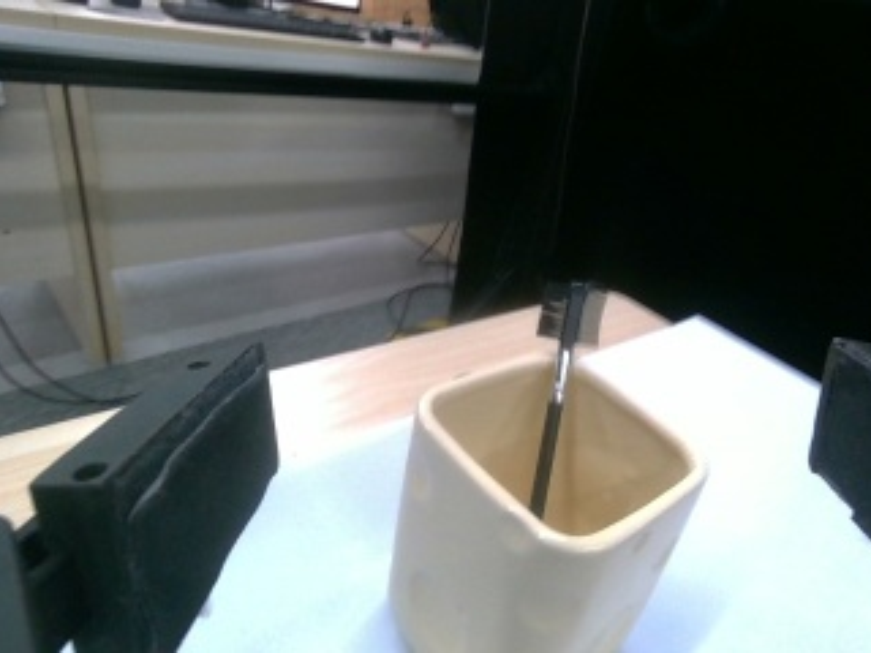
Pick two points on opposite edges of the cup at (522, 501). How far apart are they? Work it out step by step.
Real size ≈ 9.7 cm
Endpoints: (401, 501), (695, 501)
Size in the image = 695 - 401 = 294 px
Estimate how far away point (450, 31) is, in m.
2.031
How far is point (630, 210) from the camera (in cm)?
112.9
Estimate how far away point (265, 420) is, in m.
0.092
